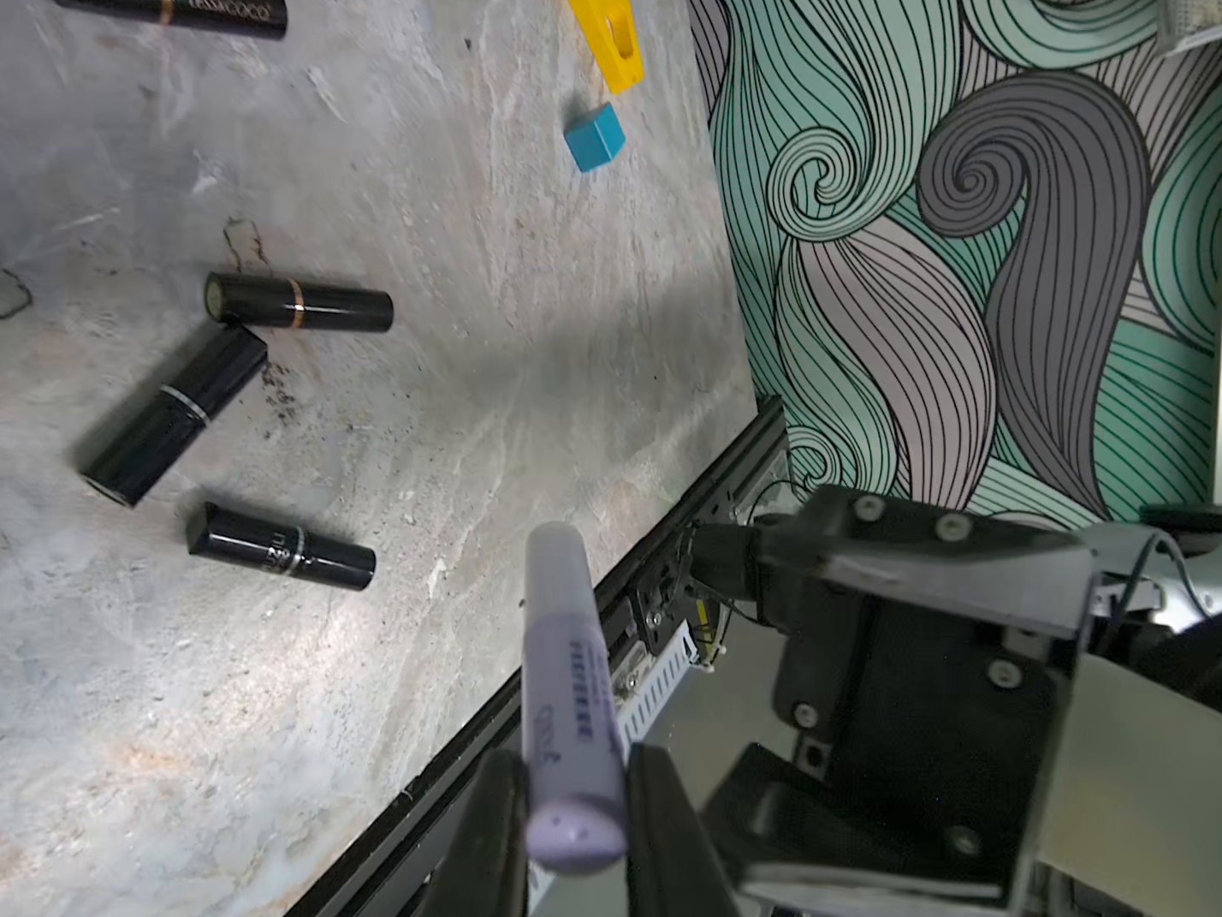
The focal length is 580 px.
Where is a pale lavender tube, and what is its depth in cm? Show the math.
Pixel: (572, 735)
Edges: (522, 699), (611, 697)
Span in pixels = sqrt((611 - 522)^2 + (699 - 697)^2) = 89 px
True span: about 1.6 cm
Depth = focal length * true span / span in pixels = 580 * 1.6 / 89 = 10.4 cm
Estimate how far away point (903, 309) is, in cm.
64.2
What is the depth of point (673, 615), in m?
0.508
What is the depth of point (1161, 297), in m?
0.520
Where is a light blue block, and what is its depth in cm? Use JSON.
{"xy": [595, 139], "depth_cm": 41.8}
